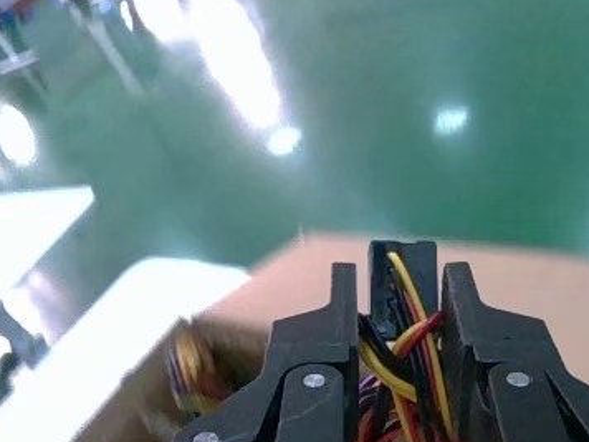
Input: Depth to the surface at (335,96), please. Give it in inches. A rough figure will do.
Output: Around 117 in.
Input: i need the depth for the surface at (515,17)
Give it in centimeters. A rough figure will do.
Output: Close to 285 cm.
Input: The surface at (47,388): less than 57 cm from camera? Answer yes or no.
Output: no
